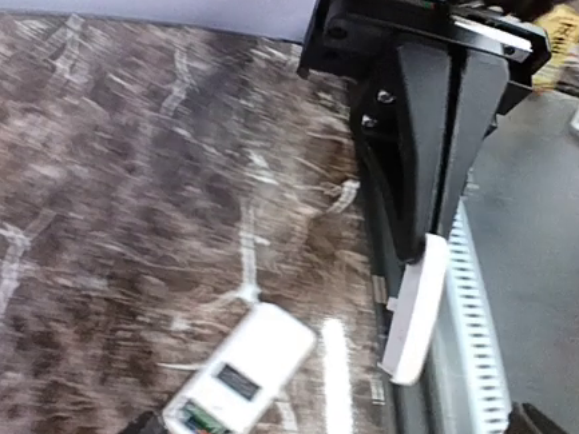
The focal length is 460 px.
**Question:** How far is the surface at x=502, y=279 from me, looking through this camera, in centimetres?
**Answer:** approximately 45.9 cm

**Question:** What's the z-distance of the surface at x=22, y=92 from the camera, in centimetres?
**Answer:** approximately 47.9 cm

**Question:** How far from the surface at x=201, y=20 is the surface at x=391, y=350, in centimetres?
**Answer:** approximately 67.2 cm

**Question:** What's the camera's distance to the surface at x=273, y=243, in centimetres?
**Answer:** approximately 43.3 cm

**Question:** Estimate the camera's range to the surface at x=324, y=263. Measure in centimetres.
**Answer:** approximately 43.1 cm

